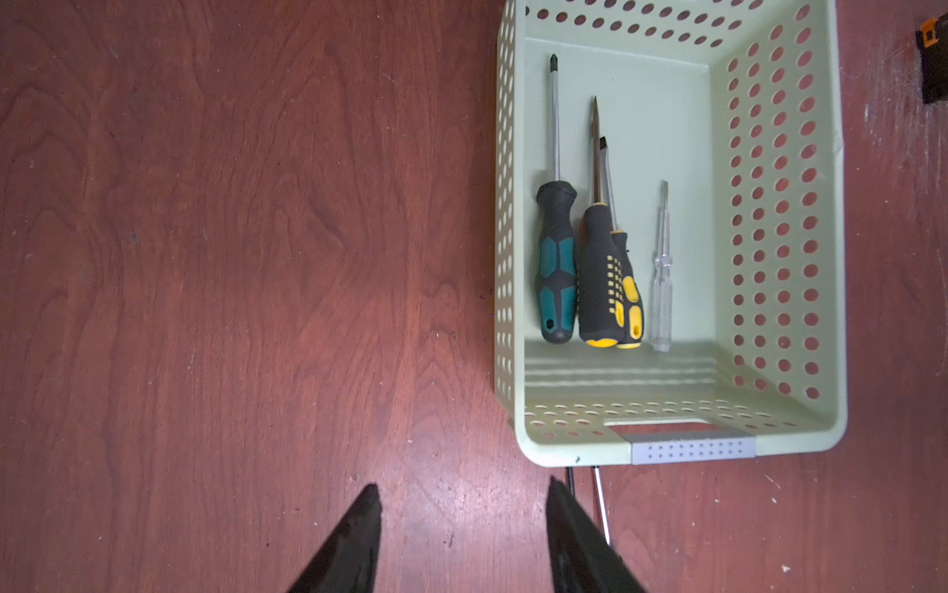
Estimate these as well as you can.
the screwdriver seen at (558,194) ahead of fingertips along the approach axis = 18.7 cm.
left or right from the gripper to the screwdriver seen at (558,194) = Right.
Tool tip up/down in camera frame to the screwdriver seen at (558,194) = Up.
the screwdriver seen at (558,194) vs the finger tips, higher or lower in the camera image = Higher.
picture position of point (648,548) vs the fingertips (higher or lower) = Lower.
